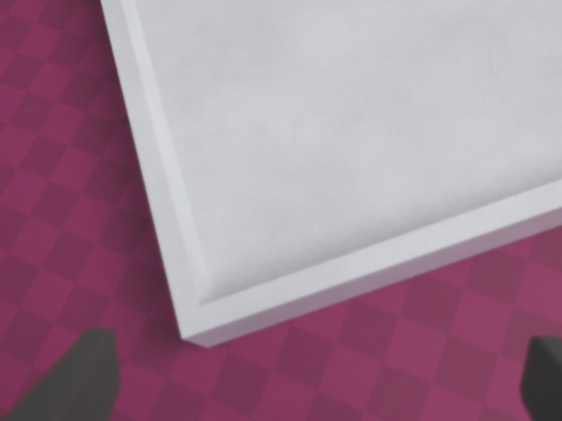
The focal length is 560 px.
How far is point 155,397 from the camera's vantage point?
0.16 m

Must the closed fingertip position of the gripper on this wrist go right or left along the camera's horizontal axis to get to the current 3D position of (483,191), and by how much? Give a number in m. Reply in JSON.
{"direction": "right", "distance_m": 0.051}

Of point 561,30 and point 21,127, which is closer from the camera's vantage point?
point 561,30

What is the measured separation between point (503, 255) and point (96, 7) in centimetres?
16.8

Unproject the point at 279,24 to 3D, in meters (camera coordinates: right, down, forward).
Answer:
(0.000, -0.063, 0.189)

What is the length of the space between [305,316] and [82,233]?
77mm

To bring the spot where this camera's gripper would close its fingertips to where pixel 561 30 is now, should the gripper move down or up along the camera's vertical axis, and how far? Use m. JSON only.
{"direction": "up", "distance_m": 0.080}

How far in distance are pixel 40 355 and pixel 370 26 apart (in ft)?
0.48

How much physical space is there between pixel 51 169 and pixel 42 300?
45 millimetres

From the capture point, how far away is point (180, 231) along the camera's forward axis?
148 mm

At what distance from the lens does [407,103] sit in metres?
0.17

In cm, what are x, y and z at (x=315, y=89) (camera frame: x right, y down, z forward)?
(1.1, -3.9, 17.8)

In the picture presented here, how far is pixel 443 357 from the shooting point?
0.485ft

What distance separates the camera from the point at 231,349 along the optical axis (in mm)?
158

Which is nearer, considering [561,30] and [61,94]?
[561,30]

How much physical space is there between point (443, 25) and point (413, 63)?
0.055 feet

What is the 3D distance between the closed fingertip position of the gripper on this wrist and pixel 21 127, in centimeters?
15.4

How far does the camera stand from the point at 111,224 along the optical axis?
0.18 metres

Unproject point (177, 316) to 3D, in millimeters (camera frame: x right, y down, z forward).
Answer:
(-26, 27, 141)

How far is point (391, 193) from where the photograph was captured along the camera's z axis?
0.532ft

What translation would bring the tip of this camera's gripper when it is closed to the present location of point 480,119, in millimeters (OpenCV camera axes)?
(53, -51, 75)

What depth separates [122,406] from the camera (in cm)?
15.8

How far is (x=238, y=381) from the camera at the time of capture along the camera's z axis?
155 mm

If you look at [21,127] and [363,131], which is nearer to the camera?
[363,131]

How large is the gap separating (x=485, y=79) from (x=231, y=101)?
8.0 centimetres
